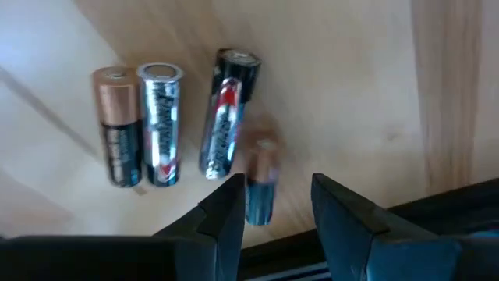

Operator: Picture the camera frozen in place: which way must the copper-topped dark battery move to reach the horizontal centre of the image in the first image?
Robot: Right
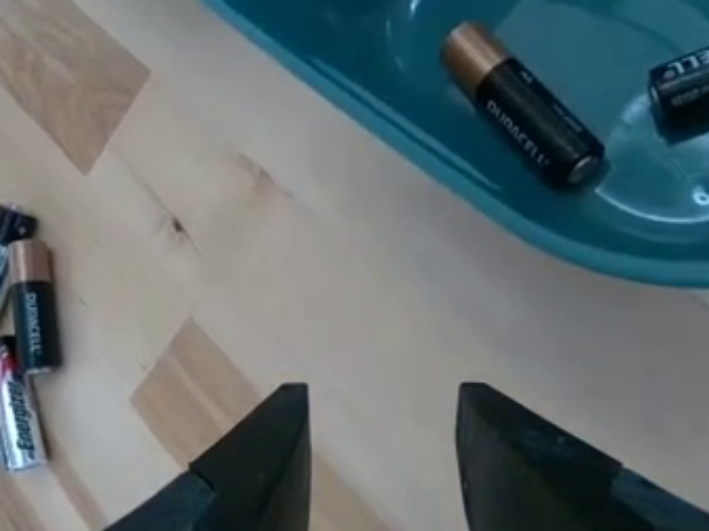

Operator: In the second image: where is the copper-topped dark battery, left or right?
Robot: Right
